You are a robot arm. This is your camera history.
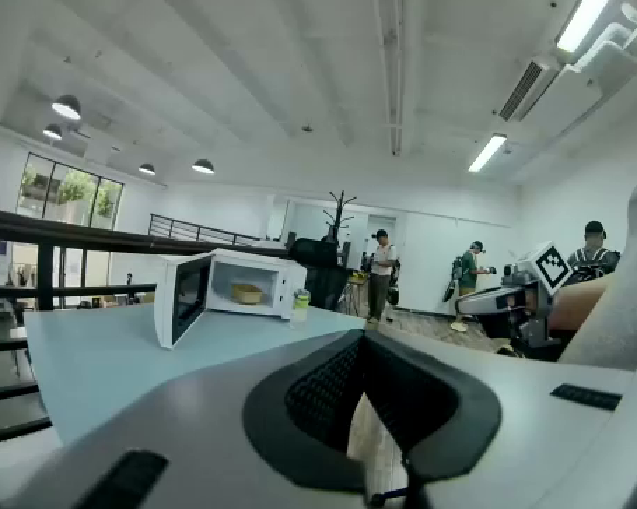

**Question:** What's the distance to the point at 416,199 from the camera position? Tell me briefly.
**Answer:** Roughly 4.11 meters from the viewpoint.

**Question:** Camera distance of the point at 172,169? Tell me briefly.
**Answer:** 5.87 meters.

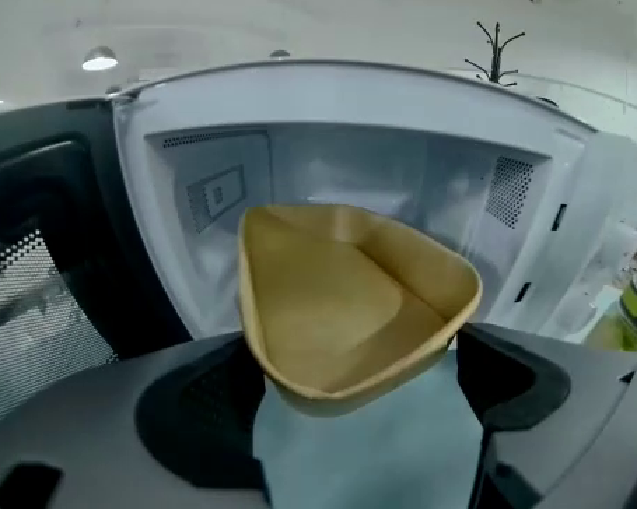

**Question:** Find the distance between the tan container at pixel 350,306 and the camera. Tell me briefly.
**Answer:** Depth: 0.14 meters.

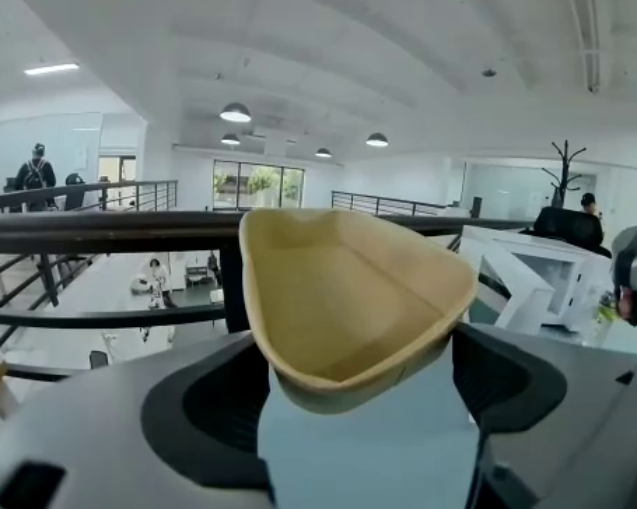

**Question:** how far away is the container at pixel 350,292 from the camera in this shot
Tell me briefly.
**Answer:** Approximately 0.13 meters.

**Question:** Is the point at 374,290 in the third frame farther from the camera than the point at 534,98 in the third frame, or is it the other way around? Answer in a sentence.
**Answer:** I think the point at 534,98 in the third frame.

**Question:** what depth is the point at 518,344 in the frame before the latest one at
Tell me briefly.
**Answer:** 0.06 meters or so.

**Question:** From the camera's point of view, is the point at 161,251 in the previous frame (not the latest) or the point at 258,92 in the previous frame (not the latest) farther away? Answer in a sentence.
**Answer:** The farther one is the point at 161,251 in the previous frame (not the latest).

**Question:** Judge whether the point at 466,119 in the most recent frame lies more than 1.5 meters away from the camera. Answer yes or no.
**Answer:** Yes

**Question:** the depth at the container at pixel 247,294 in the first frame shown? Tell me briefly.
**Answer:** 0.97 meters or so.

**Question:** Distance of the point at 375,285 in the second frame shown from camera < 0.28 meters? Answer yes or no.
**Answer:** Yes

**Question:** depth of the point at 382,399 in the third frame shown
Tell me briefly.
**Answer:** 0.31 meters.

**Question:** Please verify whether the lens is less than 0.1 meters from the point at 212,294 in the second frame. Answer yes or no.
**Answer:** No

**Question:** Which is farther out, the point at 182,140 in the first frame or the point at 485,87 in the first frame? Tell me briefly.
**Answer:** The point at 182,140 in the first frame, I'd say.

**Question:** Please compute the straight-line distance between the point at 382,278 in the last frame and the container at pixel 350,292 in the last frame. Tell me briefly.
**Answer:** Around 0.02 meters.

